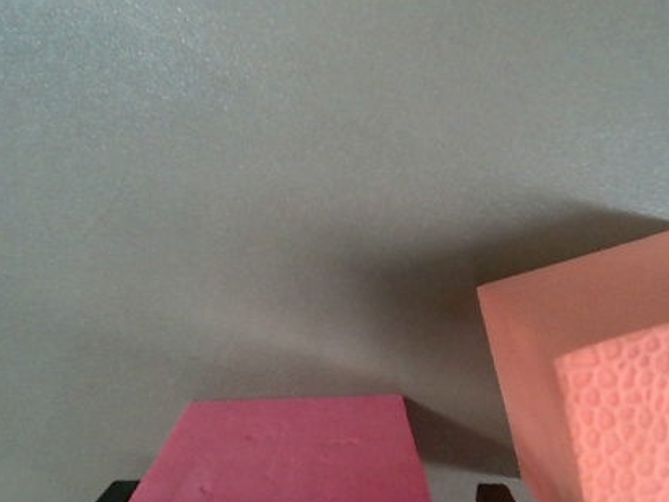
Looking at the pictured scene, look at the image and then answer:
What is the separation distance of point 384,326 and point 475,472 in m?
0.051

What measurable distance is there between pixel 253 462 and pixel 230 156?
77 millimetres

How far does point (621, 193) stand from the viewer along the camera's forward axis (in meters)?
0.165

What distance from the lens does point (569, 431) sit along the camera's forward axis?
0.112m

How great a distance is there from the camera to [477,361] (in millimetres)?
172

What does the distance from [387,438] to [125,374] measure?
0.077m

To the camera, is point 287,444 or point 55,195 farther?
point 55,195

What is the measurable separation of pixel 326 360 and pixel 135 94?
3.38 inches

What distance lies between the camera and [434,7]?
15.9cm

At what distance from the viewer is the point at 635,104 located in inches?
6.37

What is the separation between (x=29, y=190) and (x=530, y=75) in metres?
0.133

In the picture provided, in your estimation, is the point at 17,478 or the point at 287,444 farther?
the point at 17,478

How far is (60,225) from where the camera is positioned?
16.9cm

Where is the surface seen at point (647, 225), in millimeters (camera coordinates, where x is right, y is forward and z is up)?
(84, 166, 7)

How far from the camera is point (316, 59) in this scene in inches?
6.35

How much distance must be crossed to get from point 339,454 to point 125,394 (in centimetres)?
7.0

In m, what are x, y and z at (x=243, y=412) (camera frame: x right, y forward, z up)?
(-0.024, 0.166, -0.043)

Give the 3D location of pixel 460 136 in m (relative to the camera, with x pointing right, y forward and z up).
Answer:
(0.033, 0.164, 0.029)

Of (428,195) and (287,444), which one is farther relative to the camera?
(428,195)

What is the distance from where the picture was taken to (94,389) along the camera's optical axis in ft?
0.574

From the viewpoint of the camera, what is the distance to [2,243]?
169 millimetres
